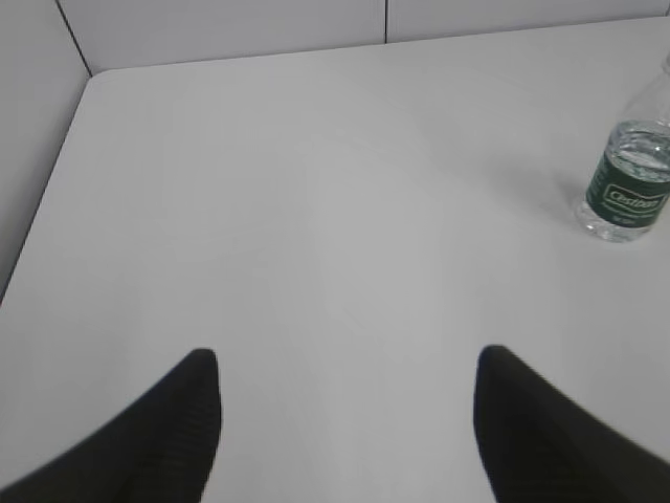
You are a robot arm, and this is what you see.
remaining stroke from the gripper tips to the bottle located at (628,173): 0.295 metres
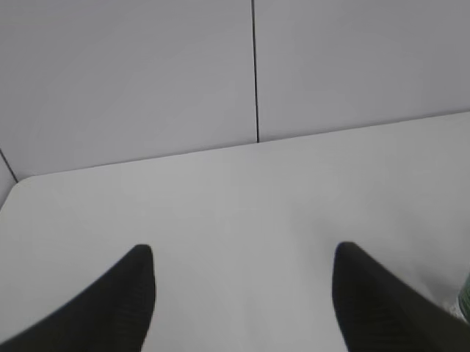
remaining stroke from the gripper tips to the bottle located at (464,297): 0.153 metres
